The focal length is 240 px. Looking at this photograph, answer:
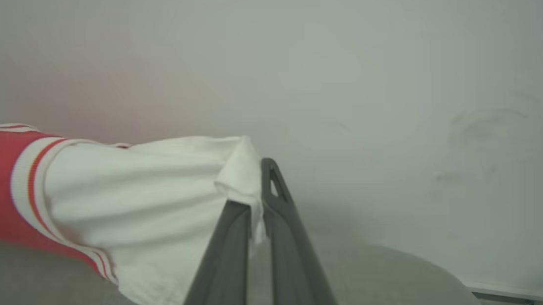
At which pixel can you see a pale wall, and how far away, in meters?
[386,76], 0.300 meters

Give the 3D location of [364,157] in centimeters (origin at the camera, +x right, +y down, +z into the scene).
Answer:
(14.2, 0.8, 37.7)

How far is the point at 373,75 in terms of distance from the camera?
299 millimetres

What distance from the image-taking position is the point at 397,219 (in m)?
0.468

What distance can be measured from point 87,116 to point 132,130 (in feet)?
0.218

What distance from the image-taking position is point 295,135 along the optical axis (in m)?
0.351

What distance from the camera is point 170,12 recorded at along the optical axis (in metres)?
0.253

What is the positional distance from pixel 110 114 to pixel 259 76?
0.727ft

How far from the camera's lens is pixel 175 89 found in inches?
12.10

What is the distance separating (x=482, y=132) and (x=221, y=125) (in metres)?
0.372

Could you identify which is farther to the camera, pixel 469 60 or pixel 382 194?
pixel 382 194

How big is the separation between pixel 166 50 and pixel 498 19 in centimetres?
37.3

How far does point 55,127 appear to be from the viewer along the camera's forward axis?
0.342m

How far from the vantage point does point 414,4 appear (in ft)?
0.829

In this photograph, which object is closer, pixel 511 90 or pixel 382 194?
pixel 511 90

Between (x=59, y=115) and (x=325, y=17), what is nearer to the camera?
(x=325, y=17)

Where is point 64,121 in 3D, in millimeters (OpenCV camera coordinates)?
(-311, -46, 336)

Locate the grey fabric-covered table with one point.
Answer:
(386, 282)

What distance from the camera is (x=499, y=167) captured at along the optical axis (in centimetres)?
39.1
